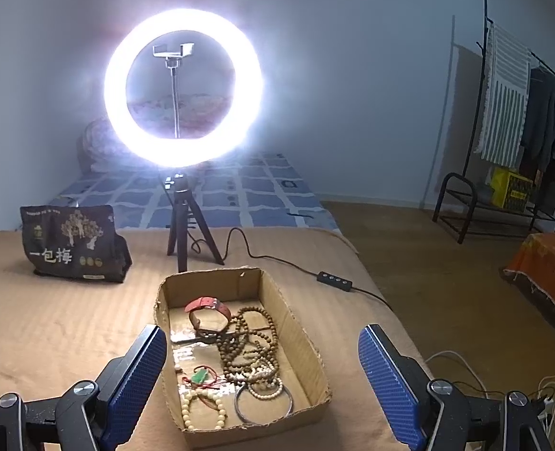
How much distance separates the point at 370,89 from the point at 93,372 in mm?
1916

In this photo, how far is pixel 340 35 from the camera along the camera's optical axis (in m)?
1.472

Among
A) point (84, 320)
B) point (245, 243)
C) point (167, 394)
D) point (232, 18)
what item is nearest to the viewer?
point (167, 394)

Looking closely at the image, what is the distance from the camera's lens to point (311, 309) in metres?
0.485

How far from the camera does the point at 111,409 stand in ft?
0.198

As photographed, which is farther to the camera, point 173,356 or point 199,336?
point 199,336

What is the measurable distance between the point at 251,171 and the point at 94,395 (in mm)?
1275

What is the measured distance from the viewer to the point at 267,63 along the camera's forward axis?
1507 mm

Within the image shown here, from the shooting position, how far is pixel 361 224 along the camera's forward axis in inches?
66.60

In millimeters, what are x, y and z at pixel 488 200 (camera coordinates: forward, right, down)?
(1647, 1457, -201)

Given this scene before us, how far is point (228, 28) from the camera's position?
358 millimetres

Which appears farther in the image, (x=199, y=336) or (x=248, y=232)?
(x=248, y=232)

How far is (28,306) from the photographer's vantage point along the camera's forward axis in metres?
0.374

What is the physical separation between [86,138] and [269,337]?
3.799 feet

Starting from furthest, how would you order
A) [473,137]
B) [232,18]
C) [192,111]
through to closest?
[473,137] > [232,18] > [192,111]

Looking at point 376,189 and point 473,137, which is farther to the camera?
point 376,189

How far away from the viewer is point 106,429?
0.179 feet

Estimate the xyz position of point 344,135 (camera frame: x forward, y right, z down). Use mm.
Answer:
(1780, 431, -576)

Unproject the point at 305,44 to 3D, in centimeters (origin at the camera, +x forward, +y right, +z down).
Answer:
(148.2, 17.7, -106.9)

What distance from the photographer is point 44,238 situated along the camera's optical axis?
44.2 cm

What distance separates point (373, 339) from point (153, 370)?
3.28 inches

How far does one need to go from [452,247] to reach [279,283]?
56.75 inches

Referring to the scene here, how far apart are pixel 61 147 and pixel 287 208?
0.933 metres
